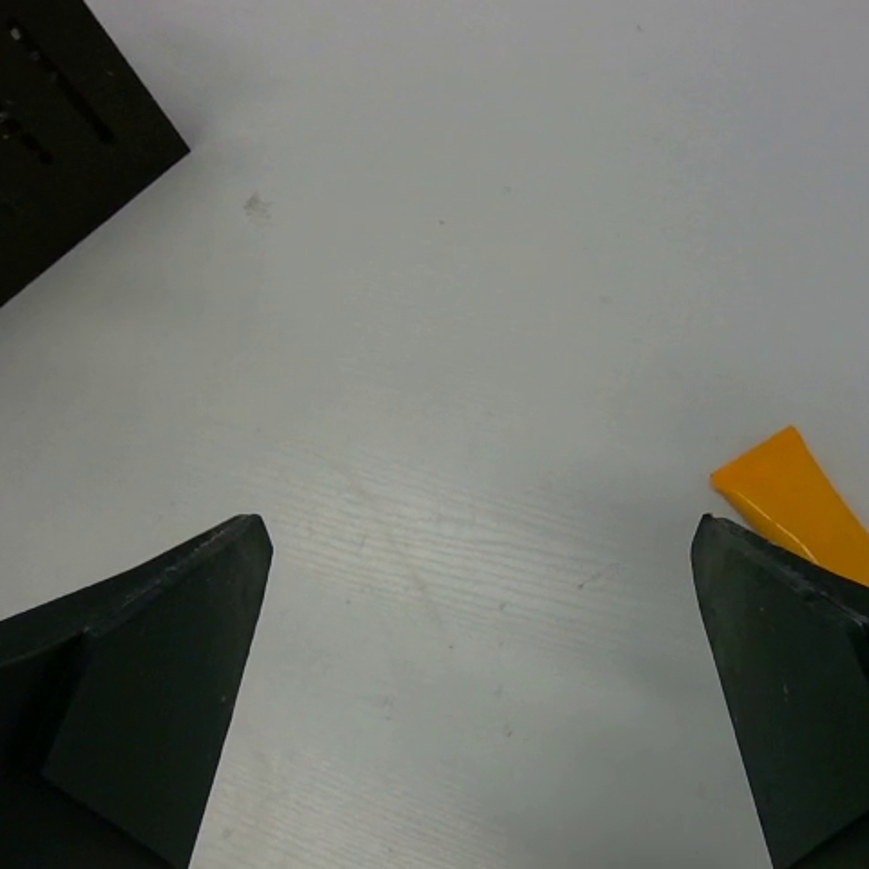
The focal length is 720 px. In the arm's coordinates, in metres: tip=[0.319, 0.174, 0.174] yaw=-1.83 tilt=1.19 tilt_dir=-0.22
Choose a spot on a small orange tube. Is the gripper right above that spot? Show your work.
Small orange tube: pixel (802, 502)
Spot straight below the gripper: (522, 608)
Error right in the picture ~ 0.119 m
Error up in the picture ~ 0.040 m
Picture right, in the arm's axes = (cos(yaw), sin(yaw)) = (cos(-1.83), sin(-1.83)) = (-0.256, -0.967)
Picture up, in the arm's axes = (-sin(yaw), cos(yaw)) = (0.967, -0.256)
Move = error right * picture right + error up * picture up = 0.119 * (-0.256, -0.967) + 0.040 * (0.967, -0.256) = (0.008, -0.125) m
Goal = tip + move = (0.319, 0.174) + (0.008, -0.125) = (0.327, 0.049) m
Distance to move = sqrt(0.008**2 + (-0.125)**2) = 0.125 m
Lined up (within 0.02 m)? 0.125 >= 0.02, so no
